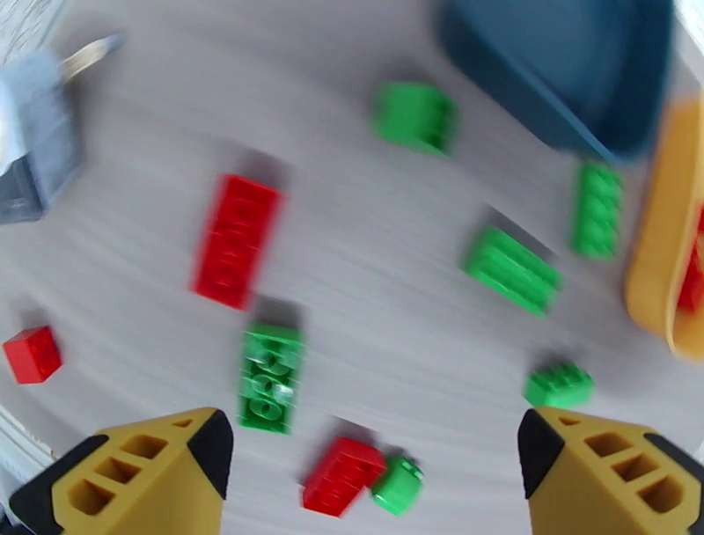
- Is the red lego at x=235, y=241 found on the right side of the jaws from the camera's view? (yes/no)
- no
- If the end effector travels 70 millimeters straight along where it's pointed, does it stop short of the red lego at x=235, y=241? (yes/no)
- yes
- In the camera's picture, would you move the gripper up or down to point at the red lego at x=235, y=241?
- up
